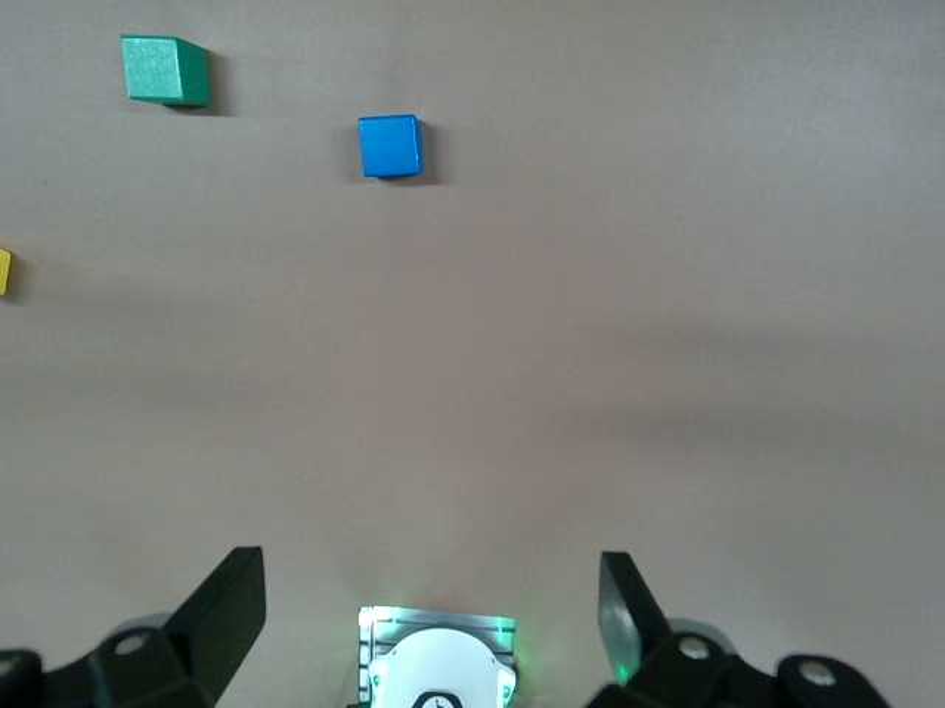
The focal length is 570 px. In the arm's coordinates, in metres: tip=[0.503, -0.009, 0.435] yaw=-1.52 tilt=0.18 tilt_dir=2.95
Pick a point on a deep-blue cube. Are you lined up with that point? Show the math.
Deep-blue cube: pixel (392, 143)
Going straight down, the gripper lands at: (478, 292)
Gap right in the picture: about -0.073 m
Gap up in the picture: about 0.142 m
Picture right, in the arm's axes = (cos(yaw), sin(yaw)) = (cos(-1.52), sin(-1.52)) = (0.051, -0.999)
Picture up, in the arm's axes = (-sin(yaw), cos(yaw)) = (0.999, 0.051)
Move = gap right * picture right + gap up * picture up = -0.073 * (0.051, -0.999) + 0.142 * (0.999, 0.051) = (0.138, 0.080) m
Target = tip + move = (0.503, -0.009) + (0.138, 0.080) = (0.641, 0.071) m
Distance to move = sqrt(0.138^2 + 0.080^2) = 0.160 m
Lined up (within 0.02 m)? 0.160 >= 0.02, so no
